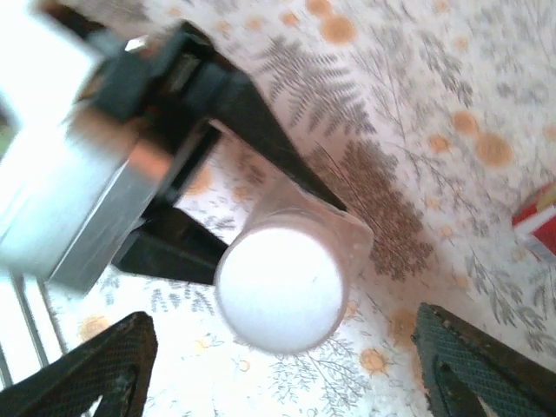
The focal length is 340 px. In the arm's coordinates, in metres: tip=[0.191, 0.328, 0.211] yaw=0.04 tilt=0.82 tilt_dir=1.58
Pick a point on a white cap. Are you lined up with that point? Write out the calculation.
White cap: at (278, 286)
Spot straight below the gripper: (286, 324)
Error right in the image ~ -0.002 m
Error up in the image ~ 0.010 m
Image right, in the arm's axes = (cos(yaw), sin(yaw)) = (cos(0.04), sin(0.04)) = (0.999, 0.040)
Image up, in the arm's axes = (-sin(yaw), cos(yaw)) = (-0.040, 0.999)
Move = error right * image right + error up * image up = -0.002 * (0.999, 0.040) + 0.010 * (-0.040, 0.999) = (-0.002, 0.010) m
New position = tip + move = (0.191, 0.328) + (-0.002, 0.010) = (0.189, 0.338) m
Distance to move = sqrt((-0.002)**2 + 0.010**2) = 0.010 m
Lined up (within 0.02 m)? 0.010 < 0.02, so yes
